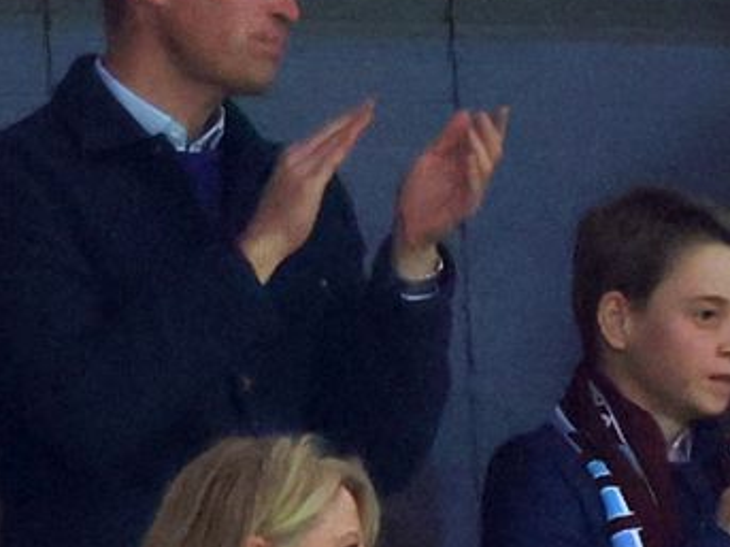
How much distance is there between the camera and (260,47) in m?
12.7

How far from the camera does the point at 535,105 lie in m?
14.5

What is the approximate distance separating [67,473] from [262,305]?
459 mm

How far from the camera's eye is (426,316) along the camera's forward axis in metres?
12.4

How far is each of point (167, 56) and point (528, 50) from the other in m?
2.00

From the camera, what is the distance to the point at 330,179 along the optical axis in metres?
12.5

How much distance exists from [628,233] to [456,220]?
3.53 ft

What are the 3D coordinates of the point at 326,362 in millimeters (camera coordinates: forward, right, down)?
(12785, -62, 144)

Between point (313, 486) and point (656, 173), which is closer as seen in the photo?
point (313, 486)

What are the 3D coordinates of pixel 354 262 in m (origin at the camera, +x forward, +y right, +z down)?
(12.93, -0.02, -0.02)

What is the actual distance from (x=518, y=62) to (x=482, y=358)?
0.56 meters

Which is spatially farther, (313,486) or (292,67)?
(292,67)

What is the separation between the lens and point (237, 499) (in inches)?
433

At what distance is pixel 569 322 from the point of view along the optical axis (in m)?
14.4

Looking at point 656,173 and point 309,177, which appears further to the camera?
point 656,173

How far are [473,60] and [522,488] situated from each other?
1800mm

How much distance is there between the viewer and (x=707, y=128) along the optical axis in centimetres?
1473

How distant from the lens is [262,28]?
41.6 feet

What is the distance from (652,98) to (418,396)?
216 centimetres

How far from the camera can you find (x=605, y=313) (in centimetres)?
1329

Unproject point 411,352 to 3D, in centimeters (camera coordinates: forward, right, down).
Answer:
(1248, 7, 12)
